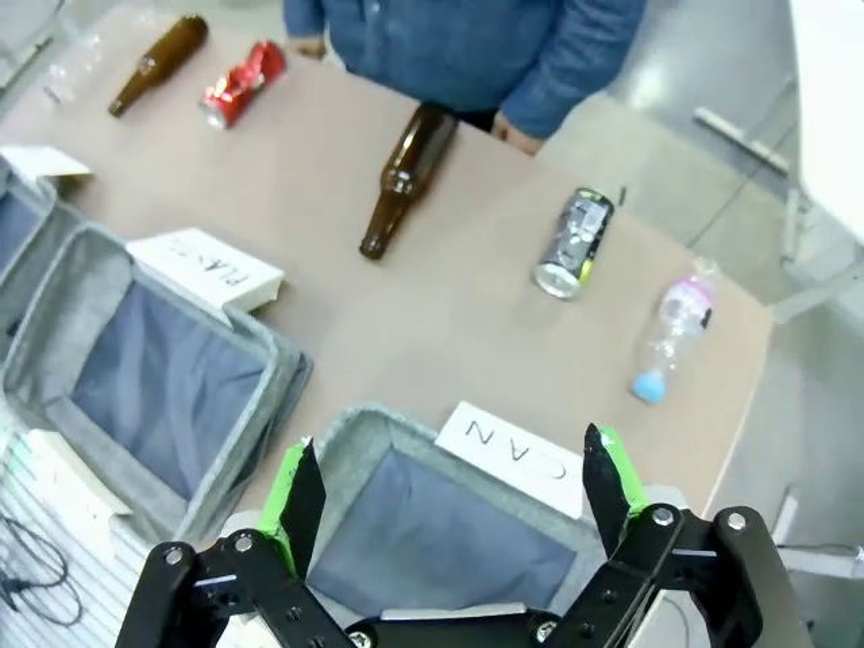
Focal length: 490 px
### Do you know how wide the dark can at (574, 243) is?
4.8 centimeters

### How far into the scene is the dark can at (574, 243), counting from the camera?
47.5 centimeters

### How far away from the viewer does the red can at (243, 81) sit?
52.9 centimeters

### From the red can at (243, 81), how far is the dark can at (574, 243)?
44.2 centimeters

